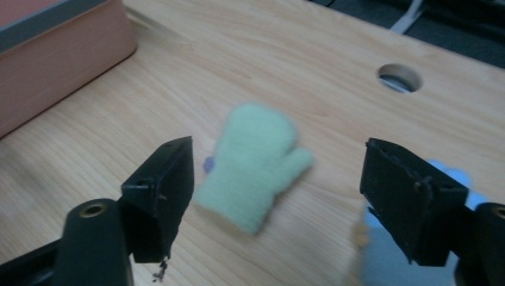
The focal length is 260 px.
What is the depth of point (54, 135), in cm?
25.9
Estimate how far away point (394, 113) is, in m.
0.27
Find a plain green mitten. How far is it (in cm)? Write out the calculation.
Position in the image: (260, 161)
Opposite edges: (225, 217), (284, 116)
Size in the image = sqrt((284 - 225)^2 + (217 - 116)^2) = 117 px
Real size ≈ 10.3 cm
Depth = focal length * real size / size in the image = 260 * 10.3 / 117 = 22.9 cm
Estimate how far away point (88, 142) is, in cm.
25.4
